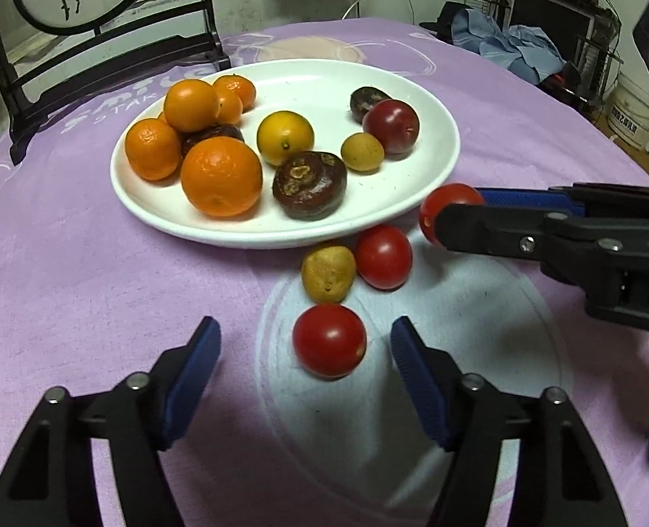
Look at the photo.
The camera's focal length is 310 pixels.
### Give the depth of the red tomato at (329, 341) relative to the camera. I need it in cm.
11.2 centimeters

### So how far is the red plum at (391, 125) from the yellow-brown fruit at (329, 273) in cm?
11.4 centimeters

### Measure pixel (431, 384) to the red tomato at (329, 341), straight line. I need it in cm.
4.3 centimeters

